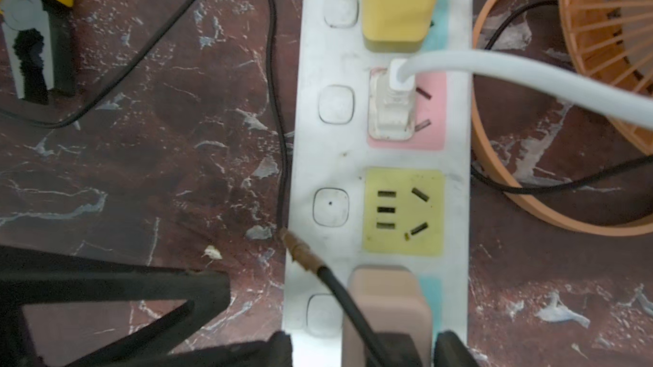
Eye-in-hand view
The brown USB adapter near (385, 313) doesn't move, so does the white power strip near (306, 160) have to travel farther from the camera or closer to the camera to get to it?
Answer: closer
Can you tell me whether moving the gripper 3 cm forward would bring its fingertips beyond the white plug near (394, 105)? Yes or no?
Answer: No.
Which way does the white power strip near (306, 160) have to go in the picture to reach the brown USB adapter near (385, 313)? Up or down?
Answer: down
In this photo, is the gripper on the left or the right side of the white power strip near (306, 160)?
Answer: right
